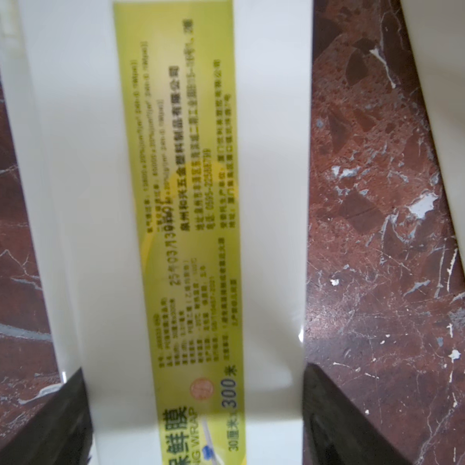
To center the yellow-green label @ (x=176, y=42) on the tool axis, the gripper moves 1 cm to the left and 10 cm up.
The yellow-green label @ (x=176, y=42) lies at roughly 6 cm from the camera.
